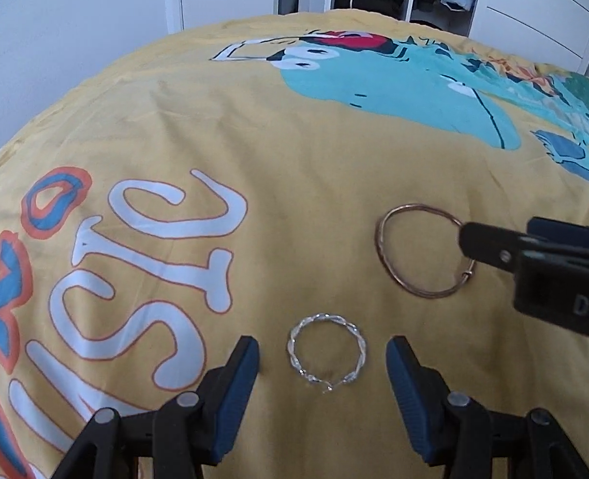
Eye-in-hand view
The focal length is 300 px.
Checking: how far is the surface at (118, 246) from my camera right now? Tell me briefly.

Approximately 16.3cm.

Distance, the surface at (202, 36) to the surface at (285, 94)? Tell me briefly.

Looks like 49.3cm.

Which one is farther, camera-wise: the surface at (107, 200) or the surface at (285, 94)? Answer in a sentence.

That would be the surface at (285, 94).

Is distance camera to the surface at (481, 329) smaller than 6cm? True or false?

false

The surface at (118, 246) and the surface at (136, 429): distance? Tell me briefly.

Straight line: 12.6cm.

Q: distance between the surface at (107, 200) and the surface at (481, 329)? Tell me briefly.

About 26.1cm apart.

